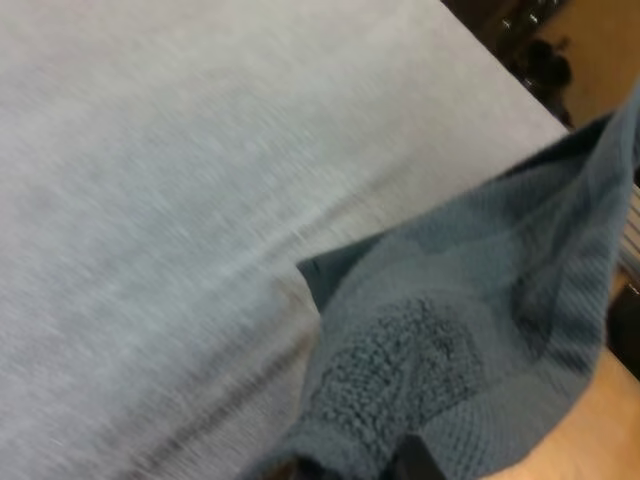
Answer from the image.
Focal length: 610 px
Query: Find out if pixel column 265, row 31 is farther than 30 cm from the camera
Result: Yes.
